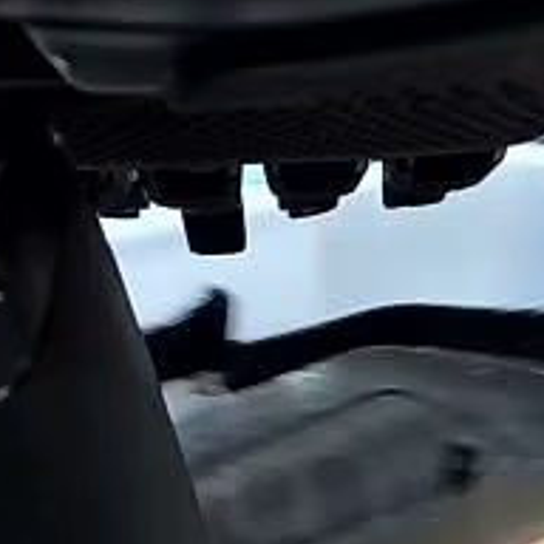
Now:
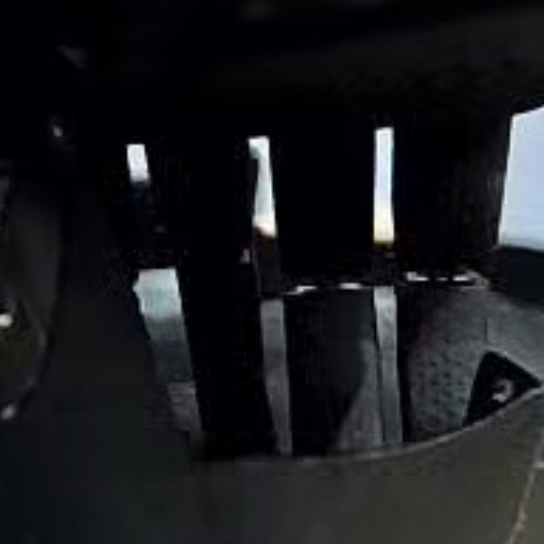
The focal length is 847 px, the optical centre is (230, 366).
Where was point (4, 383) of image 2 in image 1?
on the gripper
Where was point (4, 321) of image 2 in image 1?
on the gripper
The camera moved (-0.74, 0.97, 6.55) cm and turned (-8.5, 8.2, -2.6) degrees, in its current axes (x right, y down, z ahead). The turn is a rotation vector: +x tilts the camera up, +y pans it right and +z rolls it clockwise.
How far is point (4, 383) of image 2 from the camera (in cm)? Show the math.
In image 1: it moves with the camera, so can't triangulate
Estimated depth ≈ 5.0 cm
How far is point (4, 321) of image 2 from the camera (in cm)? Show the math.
In image 1: it moves with the camera, so can't triangulate
Estimated depth ≈ 4.6 cm
